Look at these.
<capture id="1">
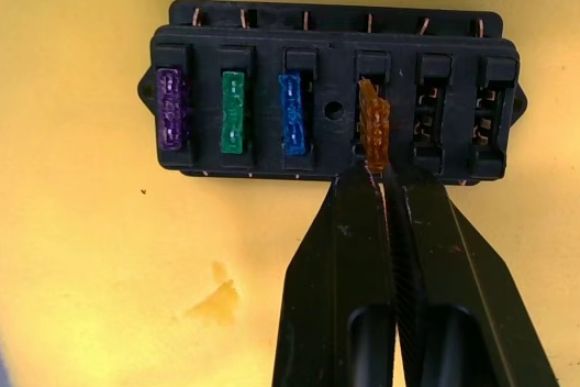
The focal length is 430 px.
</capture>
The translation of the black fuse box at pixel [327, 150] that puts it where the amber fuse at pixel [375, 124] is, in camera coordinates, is 1.2 centimetres right, 0.6 centimetres up and 0.9 centimetres back.
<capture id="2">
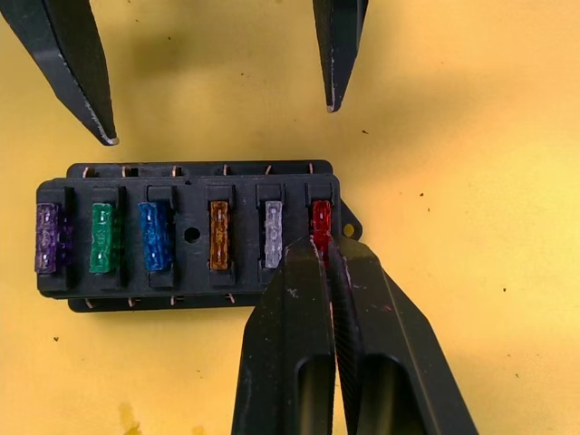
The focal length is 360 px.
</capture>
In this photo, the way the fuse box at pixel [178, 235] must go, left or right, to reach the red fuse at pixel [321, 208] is right.
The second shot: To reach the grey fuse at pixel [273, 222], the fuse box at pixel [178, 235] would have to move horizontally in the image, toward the right.
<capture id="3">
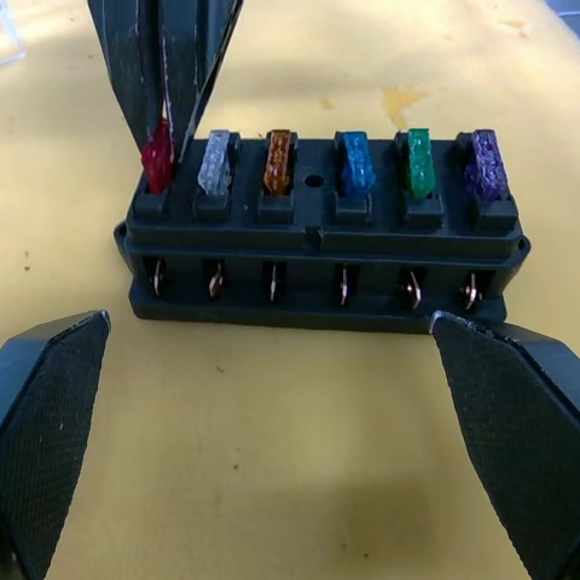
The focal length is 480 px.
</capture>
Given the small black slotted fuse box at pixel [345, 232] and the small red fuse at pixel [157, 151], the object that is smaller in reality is the small red fuse.
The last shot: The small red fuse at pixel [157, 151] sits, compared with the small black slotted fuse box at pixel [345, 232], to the left in the photo.
